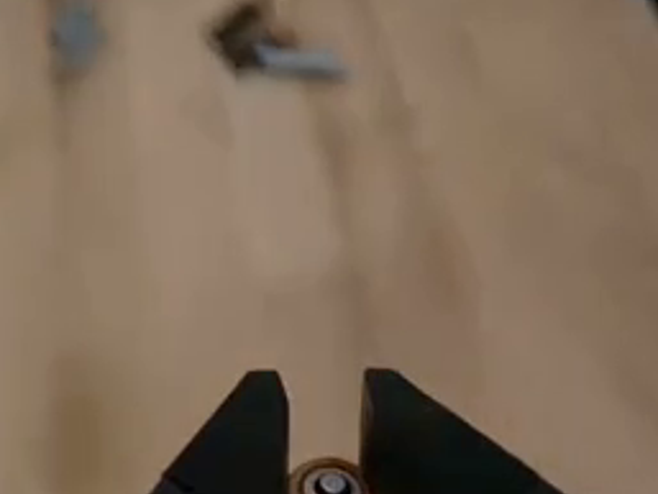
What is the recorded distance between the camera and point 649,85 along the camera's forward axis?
44.3 centimetres

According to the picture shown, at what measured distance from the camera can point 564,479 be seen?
0.323m

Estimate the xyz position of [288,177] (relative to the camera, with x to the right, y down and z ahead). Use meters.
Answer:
(-0.021, -0.034, 0.411)

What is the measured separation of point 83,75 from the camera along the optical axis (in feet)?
1.502

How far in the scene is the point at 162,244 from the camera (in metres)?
0.389

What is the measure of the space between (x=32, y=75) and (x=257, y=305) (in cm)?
20.5

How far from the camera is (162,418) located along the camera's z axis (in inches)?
13.27

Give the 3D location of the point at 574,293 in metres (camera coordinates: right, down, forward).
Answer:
(0.105, 0.020, 0.371)

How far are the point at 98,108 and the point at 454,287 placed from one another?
21.3 cm

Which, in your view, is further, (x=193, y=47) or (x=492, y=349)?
(x=193, y=47)

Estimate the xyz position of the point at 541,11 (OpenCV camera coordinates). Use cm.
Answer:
(11.6, -13.1, 47.8)

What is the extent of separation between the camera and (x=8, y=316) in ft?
1.202

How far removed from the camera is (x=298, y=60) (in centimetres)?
45.2

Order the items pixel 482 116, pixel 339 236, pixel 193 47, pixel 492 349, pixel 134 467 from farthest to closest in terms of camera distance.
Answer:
1. pixel 193 47
2. pixel 482 116
3. pixel 339 236
4. pixel 492 349
5. pixel 134 467

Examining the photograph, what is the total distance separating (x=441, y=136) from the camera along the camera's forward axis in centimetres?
42.5

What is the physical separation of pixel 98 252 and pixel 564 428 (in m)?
0.219

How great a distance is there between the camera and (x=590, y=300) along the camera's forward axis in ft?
1.211

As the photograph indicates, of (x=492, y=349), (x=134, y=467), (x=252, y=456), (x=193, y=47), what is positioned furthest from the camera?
(x=193, y=47)

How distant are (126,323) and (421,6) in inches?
9.96

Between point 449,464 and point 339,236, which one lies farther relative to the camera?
point 339,236

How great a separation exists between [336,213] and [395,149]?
50 mm

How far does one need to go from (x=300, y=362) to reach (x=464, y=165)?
0.133m

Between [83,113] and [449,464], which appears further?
[83,113]
